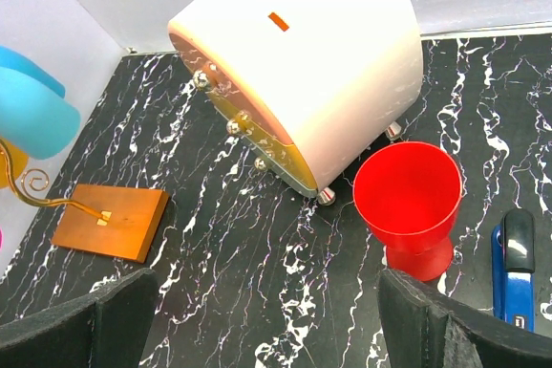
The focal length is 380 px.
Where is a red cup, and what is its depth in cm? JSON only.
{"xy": [408, 186], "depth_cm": 35.0}
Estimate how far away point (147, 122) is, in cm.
72.0
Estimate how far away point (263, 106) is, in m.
0.318
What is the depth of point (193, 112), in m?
0.683
